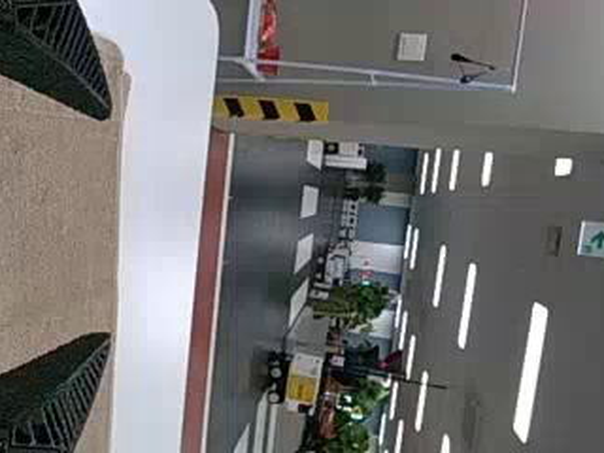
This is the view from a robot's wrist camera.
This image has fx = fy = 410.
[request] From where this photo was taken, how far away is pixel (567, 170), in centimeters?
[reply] ~360.5cm
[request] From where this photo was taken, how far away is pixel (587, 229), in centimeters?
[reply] ~271.4cm
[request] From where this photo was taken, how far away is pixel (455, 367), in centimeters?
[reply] ~647.4cm
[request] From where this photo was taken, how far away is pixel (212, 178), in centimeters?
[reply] ~284.8cm
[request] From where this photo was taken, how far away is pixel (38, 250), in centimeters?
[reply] ~28.6cm
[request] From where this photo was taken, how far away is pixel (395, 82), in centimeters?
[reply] ~191.9cm
